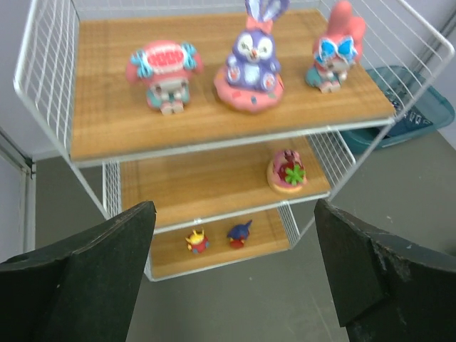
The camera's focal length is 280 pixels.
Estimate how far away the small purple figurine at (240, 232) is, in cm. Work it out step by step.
Physical size: about 3.5 cm
Endpoints: (232, 228), (248, 237)
Size in pixels = sqrt((248 - 232)^2 + (237 - 228)^2) = 18 px
Depth = focal length * physical size / size in pixels = 280 * 3.5 / 18 = 54.4 cm
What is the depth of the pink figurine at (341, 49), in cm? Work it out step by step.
Physical size: about 4.0 cm
Endpoints: (318, 38), (360, 59)
Size in pixels = sqrt((360 - 318)^2 + (59 - 38)^2) = 47 px
Depth = focal length * physical size / size in pixels = 280 * 4.0 / 47 = 23.8 cm
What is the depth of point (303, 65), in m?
0.293
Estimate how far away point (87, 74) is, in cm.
25.8
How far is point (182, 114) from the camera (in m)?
0.239
